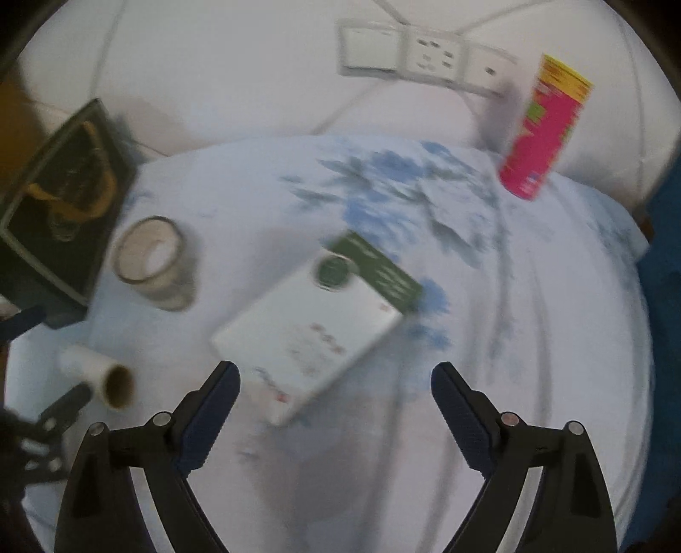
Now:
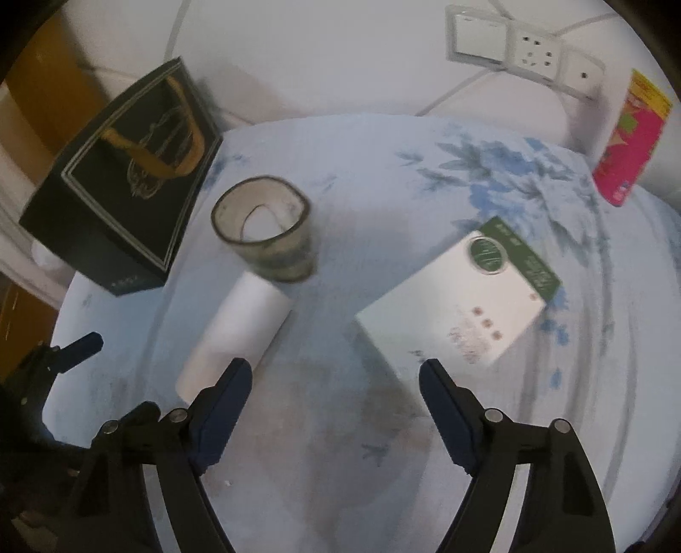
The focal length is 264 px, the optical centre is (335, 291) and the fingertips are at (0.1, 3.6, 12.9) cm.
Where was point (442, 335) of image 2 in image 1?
[281, 353]
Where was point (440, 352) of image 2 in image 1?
[280, 369]
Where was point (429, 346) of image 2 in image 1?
[270, 363]
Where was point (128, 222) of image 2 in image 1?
[52, 265]
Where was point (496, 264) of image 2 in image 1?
[343, 280]
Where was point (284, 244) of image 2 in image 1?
[164, 279]
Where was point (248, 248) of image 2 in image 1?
[136, 285]
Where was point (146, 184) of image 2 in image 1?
[65, 229]
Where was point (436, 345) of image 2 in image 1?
[276, 363]
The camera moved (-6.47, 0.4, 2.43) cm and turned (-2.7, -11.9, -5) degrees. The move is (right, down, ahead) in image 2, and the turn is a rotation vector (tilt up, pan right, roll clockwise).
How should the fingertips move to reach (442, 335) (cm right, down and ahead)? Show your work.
In image 1: (281, 353)
Lens distortion: too large to triangulate
Depth by eye: about 14.3 cm
Right of the camera: about 6.2 cm
Down from the camera: about 2.6 cm
Offset = (right, down, depth) - fingertips = (6.2, 2.6, 14.3) - (0.1, 3.6, 12.9) = (6.1, -1.0, 1.4) cm
Would the fingertips close on that exact spot? no
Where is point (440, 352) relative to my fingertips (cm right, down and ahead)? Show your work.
In image 1: (280, 369)
Lens distortion: too large to triangulate
Depth by eye: about 13.9 cm
Right of the camera: about 6.0 cm
Down from the camera: about 3.5 cm
Offset = (right, down, depth) - fingertips = (6.0, 3.5, 13.9) - (0.1, 3.6, 12.9) = (5.9, -0.1, 1.0) cm
Would the fingertips close on that exact spot? no
